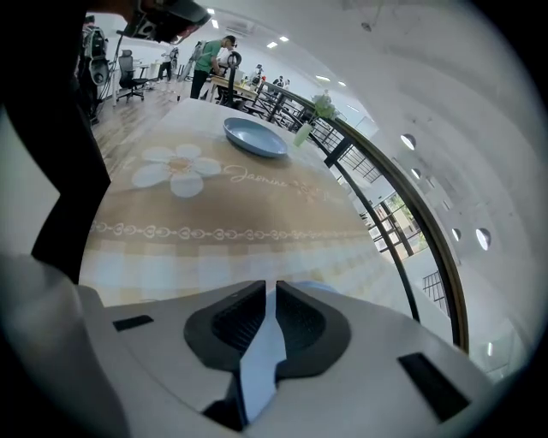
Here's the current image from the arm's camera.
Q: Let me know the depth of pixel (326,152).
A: It's 83.1 cm away.
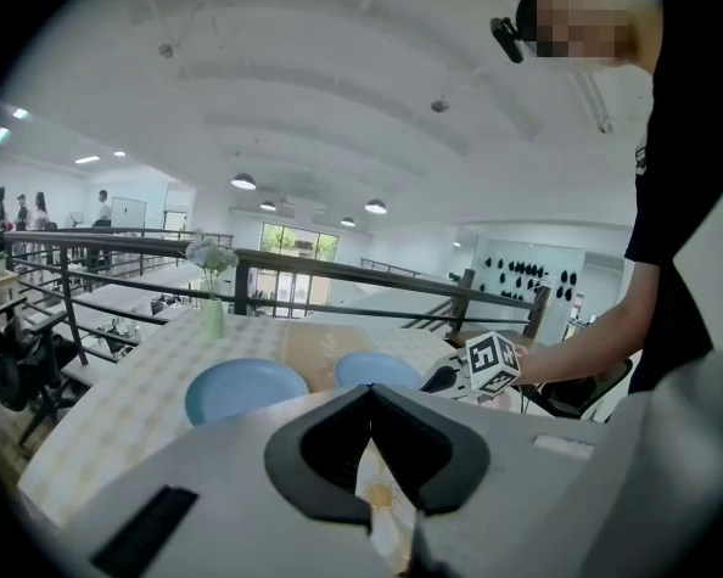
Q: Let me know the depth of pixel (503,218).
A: It's 235.3 cm away.
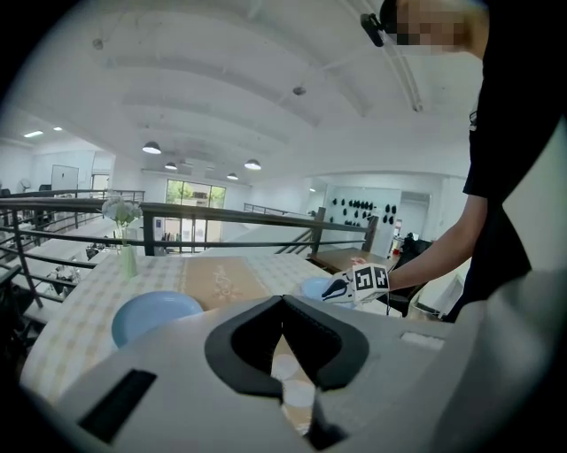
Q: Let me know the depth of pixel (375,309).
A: It's 47.3 cm away.
